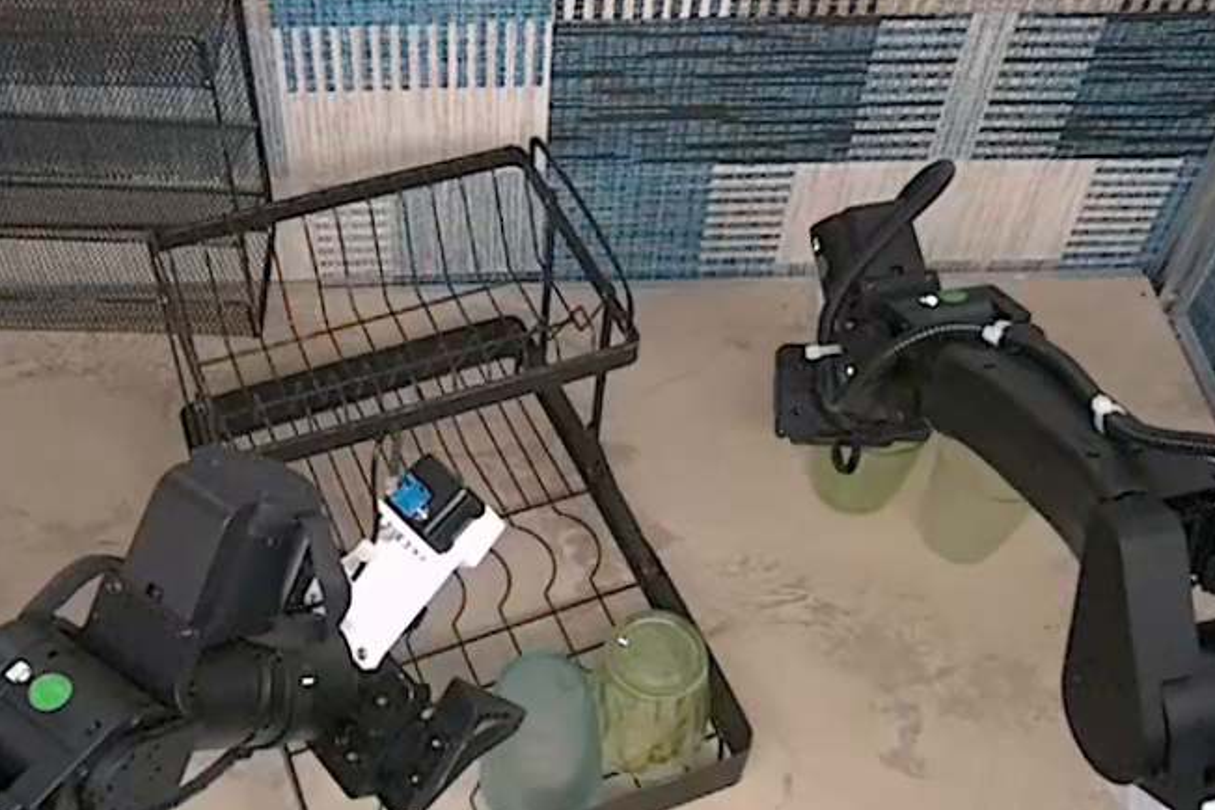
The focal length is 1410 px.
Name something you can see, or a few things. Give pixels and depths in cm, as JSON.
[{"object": "bright green translucent cup", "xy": [655, 663], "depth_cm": 89.1}]
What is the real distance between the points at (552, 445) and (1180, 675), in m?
0.560
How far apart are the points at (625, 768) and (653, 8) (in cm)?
56.1
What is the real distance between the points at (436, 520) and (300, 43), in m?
0.588
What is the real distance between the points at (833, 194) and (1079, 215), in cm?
22.1
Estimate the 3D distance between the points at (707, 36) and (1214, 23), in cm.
38.8
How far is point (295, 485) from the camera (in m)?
0.578
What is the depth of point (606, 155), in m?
1.177
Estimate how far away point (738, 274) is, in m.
1.278
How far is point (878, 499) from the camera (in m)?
1.087
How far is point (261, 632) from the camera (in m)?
0.576
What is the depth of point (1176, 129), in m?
1.164
